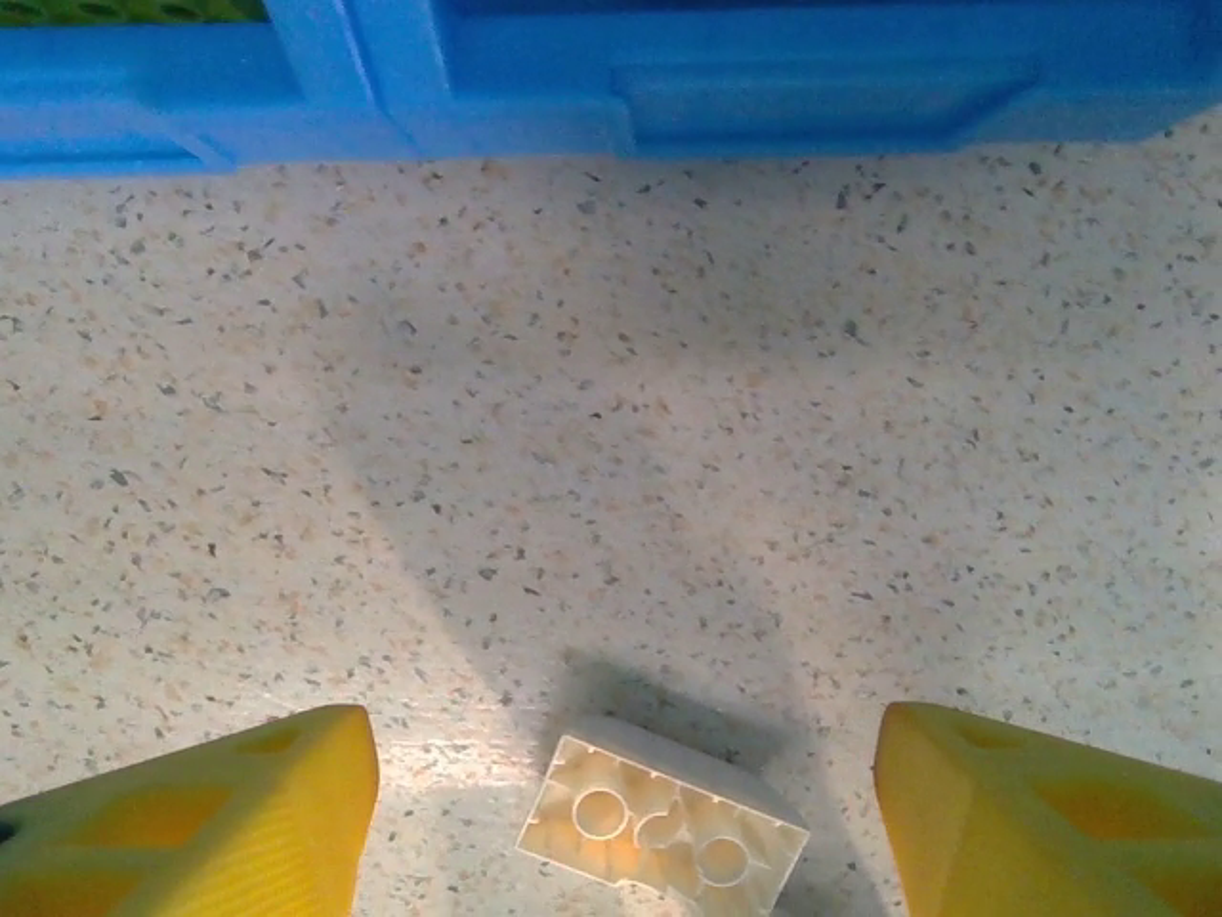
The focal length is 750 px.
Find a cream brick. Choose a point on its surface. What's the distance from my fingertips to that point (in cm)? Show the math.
Where the fingertips would meet: at (624, 744), depth ≈ 9.3 cm
Cream brick: at (661, 835), depth ≈ 17.9 cm
Ahead = object depth - fingertip depth = 17.9 - 9.3 = 8.6 cm
Right of the fingertips ≈ 1.0 cm
Down from the fingertips ≈ 5.4 cm
Total distance = √(ahead² + right² + down²) = √(8.6² + 1.0² + 5.4²) = 10.2 cm
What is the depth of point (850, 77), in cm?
12.7
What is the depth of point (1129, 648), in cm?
19.5
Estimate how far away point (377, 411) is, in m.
0.188
